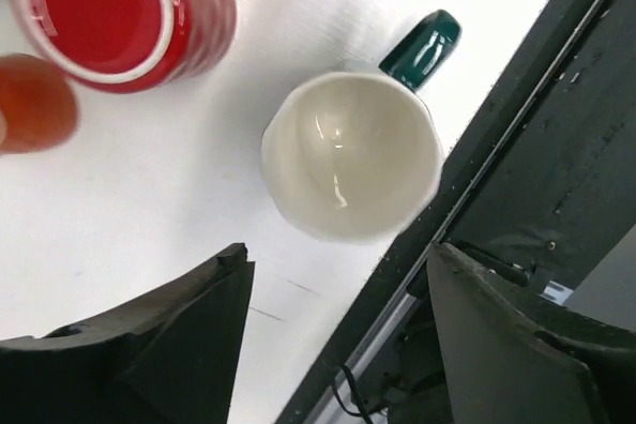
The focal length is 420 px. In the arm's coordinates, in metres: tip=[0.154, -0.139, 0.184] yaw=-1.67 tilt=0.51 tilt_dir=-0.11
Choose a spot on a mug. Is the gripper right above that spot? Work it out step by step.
Mug: at (353, 151)
Where the gripper would land: (343, 143)
Offset right in the picture ≈ 0.008 m
Offset up in the picture ≈ -0.006 m
Picture right, in the arm's axes = (cos(yaw), sin(yaw)) = (cos(-1.67), sin(-1.67)) = (-0.099, -0.995)
Picture up, in the arm's axes = (-sin(yaw), cos(yaw)) = (0.995, -0.099)
Move = offset right × picture right + offset up × picture up = 0.008 × (-0.099, -0.995) + (-0.006) × (0.995, -0.099) = (-0.007, -0.007) m
Target = tip + move = (0.154, -0.139) + (-0.007, -0.007) = (0.147, -0.146) m
Length of the move = √((-0.007)² + (-0.007)²) = 0.010 m
Lined up (within 0.02 m)? 0.010 < 0.02, so yes
